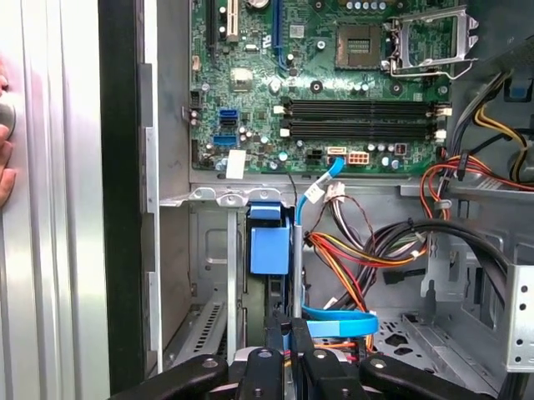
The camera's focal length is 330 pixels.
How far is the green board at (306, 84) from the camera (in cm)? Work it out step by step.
True size ≈ 24.5 cm
Endpoints: (190, 83), (447, 87)
Size in pixels = √((447 − 190)² + (87 − 83)²) = 257 px
Distance = focal length × true size ÷ size in pixels = 330 × 24.5 ÷ 257 = 31.5 cm
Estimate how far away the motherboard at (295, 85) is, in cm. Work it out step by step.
True size ≈ 24.6 cm
Endpoints: (191, 84), (448, 87)
Size in pixels = √((448 − 191)² + (87 − 84)²) = 257 px
Distance = focal length × true size ÷ size in pixels = 330 × 24.6 ÷ 257 = 31.6 cm
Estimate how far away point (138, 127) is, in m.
0.166
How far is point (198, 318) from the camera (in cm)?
29.8
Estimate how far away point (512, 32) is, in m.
0.242
